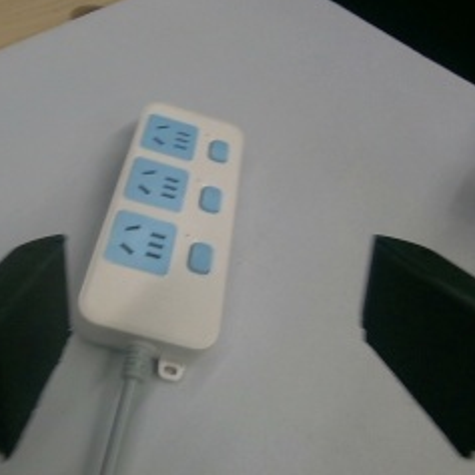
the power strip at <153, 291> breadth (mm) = 70
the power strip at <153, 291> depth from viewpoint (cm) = 22
